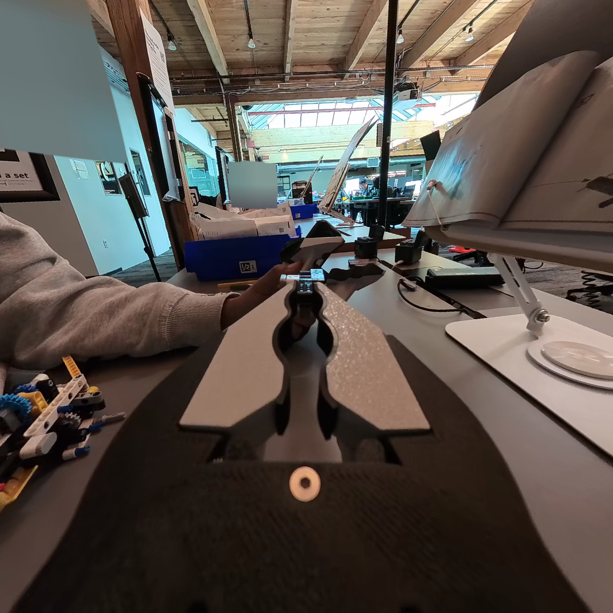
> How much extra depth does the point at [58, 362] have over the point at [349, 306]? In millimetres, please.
199 mm
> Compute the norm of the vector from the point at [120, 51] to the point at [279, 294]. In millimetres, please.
2290 mm
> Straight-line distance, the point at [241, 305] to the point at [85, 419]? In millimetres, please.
178 mm
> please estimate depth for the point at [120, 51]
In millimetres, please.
1500 mm
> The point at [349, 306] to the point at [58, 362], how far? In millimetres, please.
379 mm
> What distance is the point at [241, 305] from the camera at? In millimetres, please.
309 mm
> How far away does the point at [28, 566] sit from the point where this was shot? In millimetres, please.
142 mm
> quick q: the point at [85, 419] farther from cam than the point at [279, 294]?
yes
